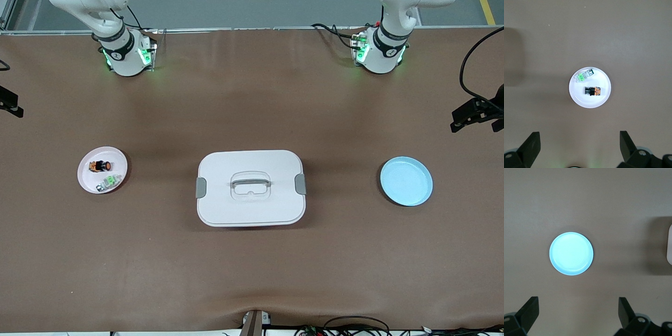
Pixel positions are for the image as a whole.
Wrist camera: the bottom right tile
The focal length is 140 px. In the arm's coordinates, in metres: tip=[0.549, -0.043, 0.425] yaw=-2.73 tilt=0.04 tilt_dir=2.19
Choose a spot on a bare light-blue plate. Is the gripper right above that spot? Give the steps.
Bare light-blue plate: pixel (571, 253)
Going straight down, the gripper lands at: (583, 255)
Offset right in the picture ≈ -0.054 m
Offset up in the picture ≈ 0.012 m
Picture right, in the arm's axes = (cos(yaw), sin(yaw)) = (cos(-2.73), sin(-2.73)) = (-0.916, -0.400)
Picture up, in the arm's axes = (-sin(yaw), cos(yaw)) = (0.400, -0.916)
Move = offset right × picture right + offset up × picture up = -0.054 × (-0.916, -0.400) + 0.012 × (0.400, -0.916) = (0.054, 0.011) m
New position = tip + move = (0.549, -0.043) + (0.054, 0.011) = (0.603, -0.032) m
Distance to move = √(0.054² + 0.011²) = 0.055 m
Lined up (within 0.02 m)? 0.055 ≥ 0.02, so no
